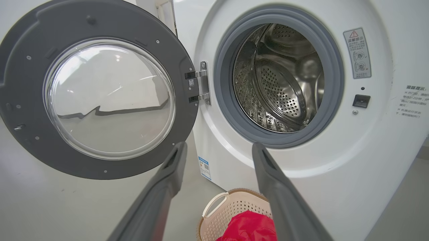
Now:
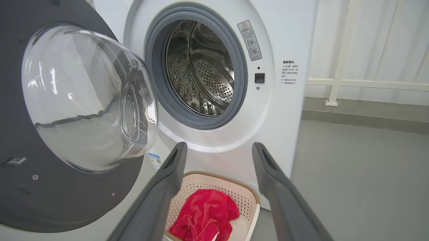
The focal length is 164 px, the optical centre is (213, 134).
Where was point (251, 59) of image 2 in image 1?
[354, 77]
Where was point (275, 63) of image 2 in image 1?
[394, 87]
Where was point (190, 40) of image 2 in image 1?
[258, 45]
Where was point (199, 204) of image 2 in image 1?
[248, 230]
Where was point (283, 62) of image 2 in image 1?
[407, 87]
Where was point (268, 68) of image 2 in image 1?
[379, 91]
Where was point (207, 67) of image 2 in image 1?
[272, 75]
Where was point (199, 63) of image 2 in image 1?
[264, 69]
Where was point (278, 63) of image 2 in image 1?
[397, 88]
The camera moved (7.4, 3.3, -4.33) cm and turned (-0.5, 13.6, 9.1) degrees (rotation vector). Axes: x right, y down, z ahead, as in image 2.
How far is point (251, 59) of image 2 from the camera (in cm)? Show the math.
Same point in image 1: (354, 77)
Lens distortion: too large to triangulate
Depth by eye ≈ 38.1 cm
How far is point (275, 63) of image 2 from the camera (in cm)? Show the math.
Same point in image 1: (394, 87)
Lens distortion: too large to triangulate
Depth by eye ≈ 34.3 cm
